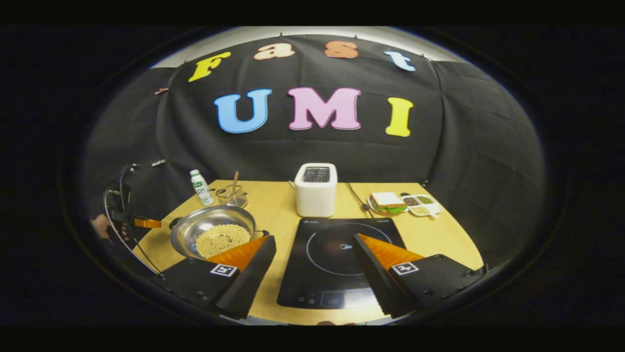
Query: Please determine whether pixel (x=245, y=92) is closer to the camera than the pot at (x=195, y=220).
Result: no
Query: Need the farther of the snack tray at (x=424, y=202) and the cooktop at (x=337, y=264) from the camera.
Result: The snack tray is deeper.
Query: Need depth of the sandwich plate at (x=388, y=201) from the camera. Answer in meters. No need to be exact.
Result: Roughly 0.48 meters from the viewpoint.
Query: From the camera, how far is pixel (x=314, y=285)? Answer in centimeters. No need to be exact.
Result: Roughly 22 centimeters from the viewpoint.
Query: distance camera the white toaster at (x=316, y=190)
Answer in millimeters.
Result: Somewhere near 418 millimeters.
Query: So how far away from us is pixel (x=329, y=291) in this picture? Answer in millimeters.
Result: Pixel (x=329, y=291) sits about 202 millimeters away.
